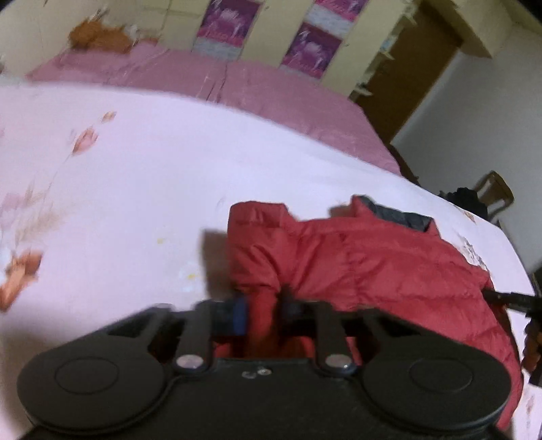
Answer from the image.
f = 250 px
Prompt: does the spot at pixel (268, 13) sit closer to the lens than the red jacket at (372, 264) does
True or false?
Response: false

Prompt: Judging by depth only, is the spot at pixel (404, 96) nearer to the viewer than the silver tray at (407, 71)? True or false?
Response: This image doesn't seem to have a silver tray in it.

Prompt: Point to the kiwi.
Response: I can't tell, because I don't see any kiwi.

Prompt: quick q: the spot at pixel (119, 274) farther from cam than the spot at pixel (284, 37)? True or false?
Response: false

